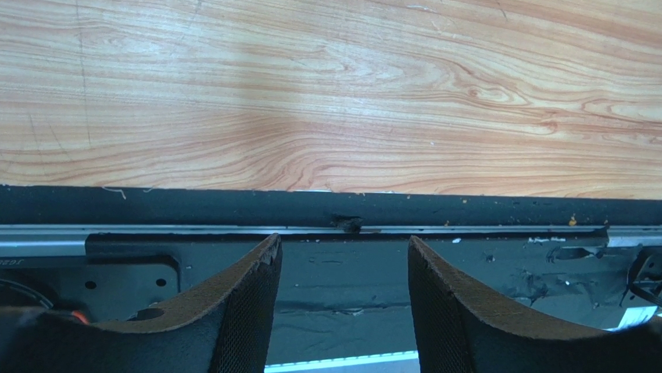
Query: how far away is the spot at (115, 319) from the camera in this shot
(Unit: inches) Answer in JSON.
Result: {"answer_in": 9.7}
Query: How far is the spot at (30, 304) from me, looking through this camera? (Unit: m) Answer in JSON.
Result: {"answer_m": 0.222}
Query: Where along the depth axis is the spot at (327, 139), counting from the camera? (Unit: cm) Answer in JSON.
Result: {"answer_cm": 23.8}
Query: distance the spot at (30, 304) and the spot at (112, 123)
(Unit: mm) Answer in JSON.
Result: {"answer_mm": 117}
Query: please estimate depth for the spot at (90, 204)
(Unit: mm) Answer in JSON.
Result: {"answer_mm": 234}
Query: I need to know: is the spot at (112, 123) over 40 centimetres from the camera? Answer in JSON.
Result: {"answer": false}
